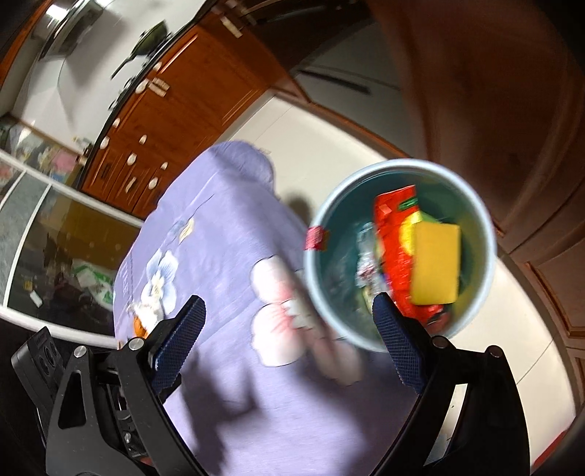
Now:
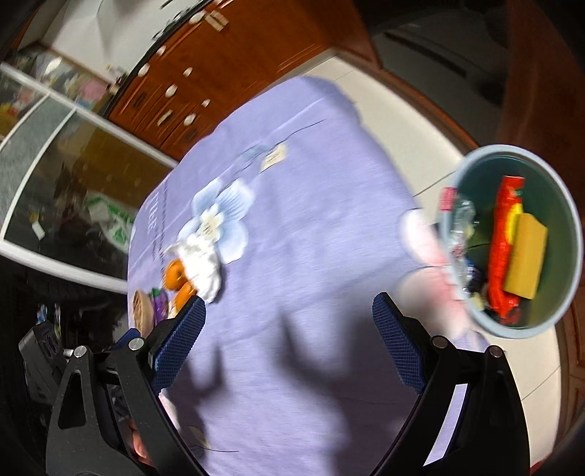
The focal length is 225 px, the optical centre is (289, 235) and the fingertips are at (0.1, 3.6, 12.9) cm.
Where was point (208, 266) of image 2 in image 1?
[154, 318]
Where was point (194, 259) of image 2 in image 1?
[143, 313]
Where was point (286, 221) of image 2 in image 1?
[193, 279]
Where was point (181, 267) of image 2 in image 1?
[139, 321]
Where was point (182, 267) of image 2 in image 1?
[140, 320]
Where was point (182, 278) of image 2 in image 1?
[143, 328]
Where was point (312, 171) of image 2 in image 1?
[206, 239]
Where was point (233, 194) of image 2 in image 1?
[167, 262]
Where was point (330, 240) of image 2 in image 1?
[215, 290]
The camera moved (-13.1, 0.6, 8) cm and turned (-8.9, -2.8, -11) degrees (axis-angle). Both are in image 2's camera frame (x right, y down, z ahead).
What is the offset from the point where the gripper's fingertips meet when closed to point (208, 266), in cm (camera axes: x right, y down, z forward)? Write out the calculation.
Same point in image 1: (154, 318)
Lens distortion: too large to triangulate
Depth: about 24.4 cm
Right of the camera: about -9.3 cm
Down from the camera: about 3.5 cm
Offset = (right, down, depth) - fingertips = (-9.3, 3.5, 24.4) - (0.1, 3.6, 12.9) = (-9.4, -0.1, 11.5) cm
Would the fingertips close on that exact spot? no
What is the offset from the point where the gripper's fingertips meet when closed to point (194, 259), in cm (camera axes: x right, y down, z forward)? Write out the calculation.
Same point in image 1: (143, 313)
Lens distortion: too large to triangulate
Depth: about 24.6 cm
Right of the camera: about -11.1 cm
Down from the camera: about 2.7 cm
Offset = (right, down, depth) - fingertips = (-11.1, 2.7, 24.6) - (0.1, 3.6, 12.9) = (-11.2, -0.9, 11.7) cm
Would the fingertips close on that exact spot? no
